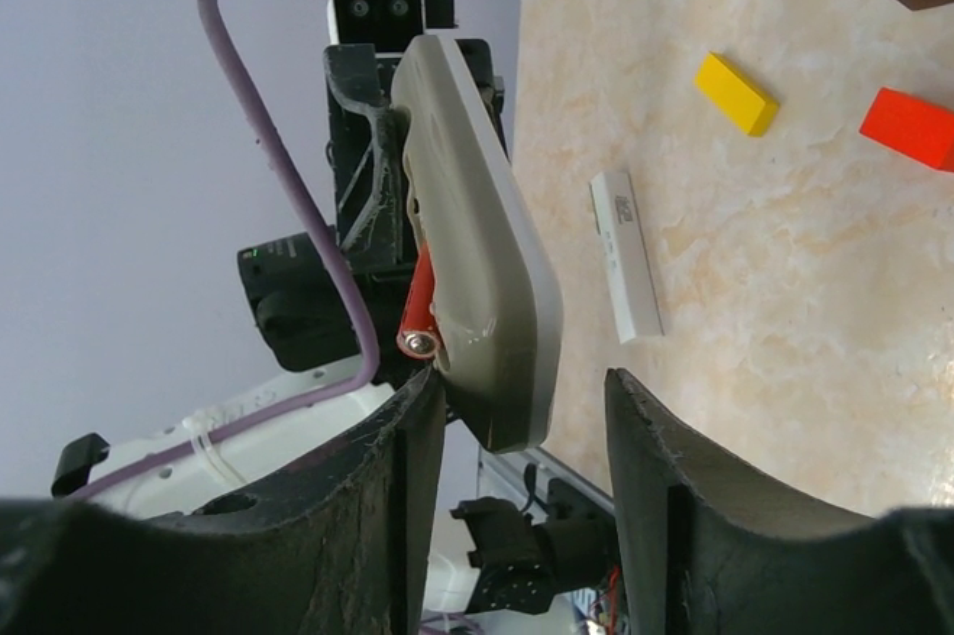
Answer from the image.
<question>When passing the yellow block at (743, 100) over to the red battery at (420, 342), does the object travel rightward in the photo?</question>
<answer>no</answer>
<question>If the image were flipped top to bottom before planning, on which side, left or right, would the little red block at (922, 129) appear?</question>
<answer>right</answer>
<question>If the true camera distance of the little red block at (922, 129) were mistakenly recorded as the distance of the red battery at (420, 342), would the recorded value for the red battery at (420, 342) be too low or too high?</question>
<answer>too high</answer>
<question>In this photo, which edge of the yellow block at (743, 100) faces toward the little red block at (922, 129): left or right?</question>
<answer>right</answer>
